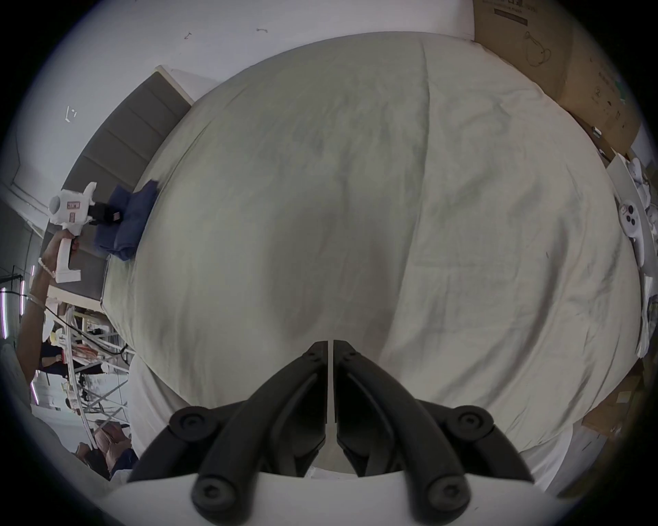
Q: Figure out whether the surface at 415,176 or the surface at 460,290 is nearer the camera.
A: The surface at 460,290
Q: Is the surface at 495,249 less than 5 cm out from the lens? Yes or no?
A: No
Q: Compared with the surface at 169,266, is the surface at 441,178 closer to the camera? Yes or no?
A: Yes
Q: Taking 50 cm as the threshold, is the surface at 222,129 beyond it from the camera? Yes or no?
A: No
Q: please estimate depth for the surface at 457,257
A: 12.6 cm
Q: How far are the surface at 415,176 and the surface at 495,249 from each other?
A: 9.4 cm
